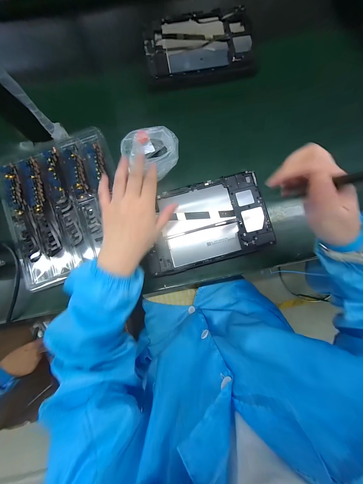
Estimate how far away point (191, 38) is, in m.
0.37
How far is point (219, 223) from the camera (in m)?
0.32
